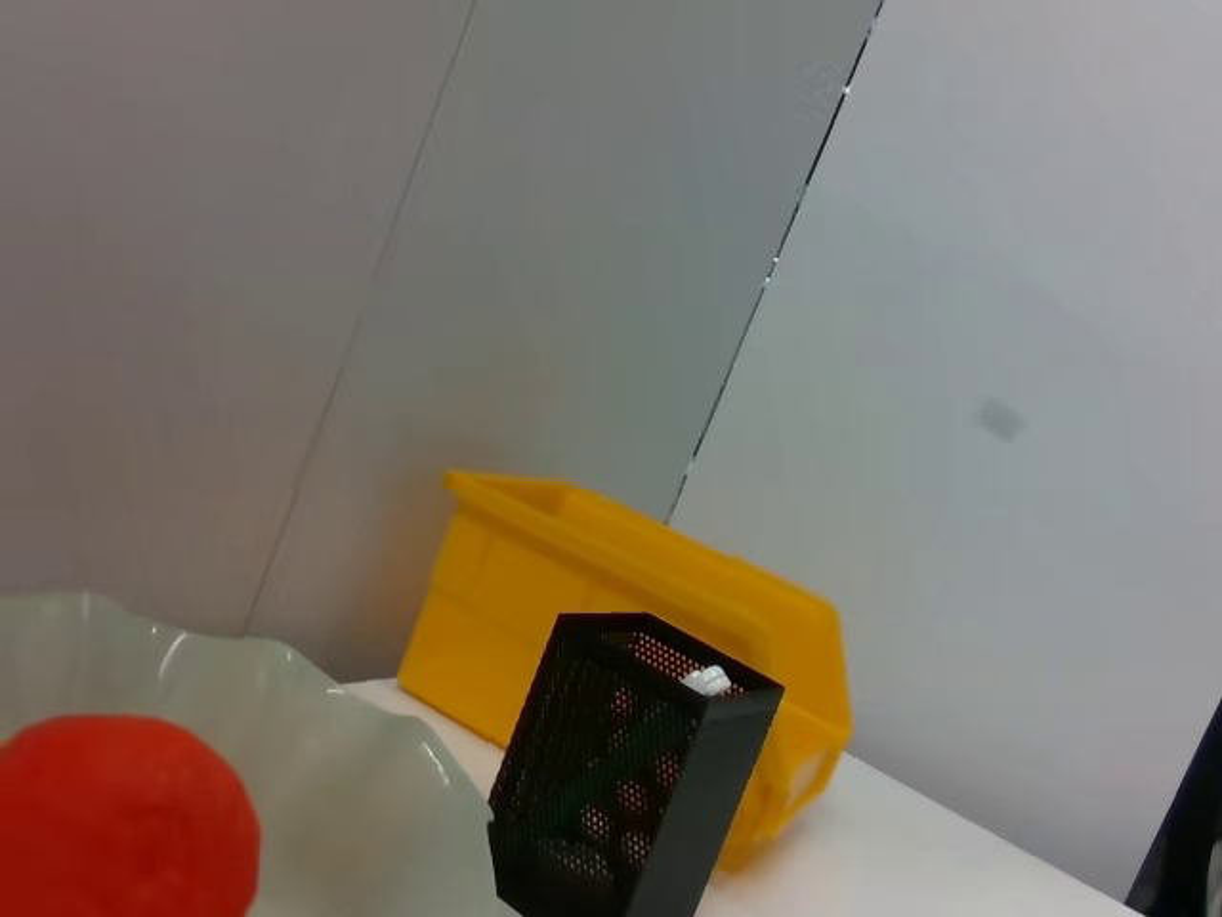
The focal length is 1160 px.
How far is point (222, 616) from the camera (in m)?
0.556
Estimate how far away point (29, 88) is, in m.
0.392
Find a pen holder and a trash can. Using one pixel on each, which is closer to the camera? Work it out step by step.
Pen holder: pixel (623, 795), depth ≈ 42.2 cm
Trash can: pixel (631, 591), depth ≈ 54.8 cm
Comparison: 42.2 < 54.8
Closer: pen holder
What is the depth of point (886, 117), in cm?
86.2
